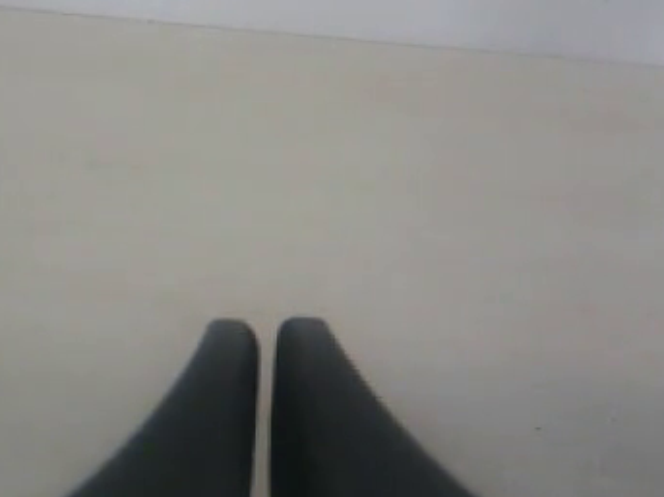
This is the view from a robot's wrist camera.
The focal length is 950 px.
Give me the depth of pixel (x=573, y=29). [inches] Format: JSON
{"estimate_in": 27.0}

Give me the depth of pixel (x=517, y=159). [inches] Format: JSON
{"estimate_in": 22.5}

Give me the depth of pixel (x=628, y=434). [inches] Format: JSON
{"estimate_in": 15.6}

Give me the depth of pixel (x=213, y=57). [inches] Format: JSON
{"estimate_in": 25.2}

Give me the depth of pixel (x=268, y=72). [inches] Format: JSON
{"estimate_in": 24.8}

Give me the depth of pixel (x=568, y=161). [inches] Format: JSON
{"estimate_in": 22.7}

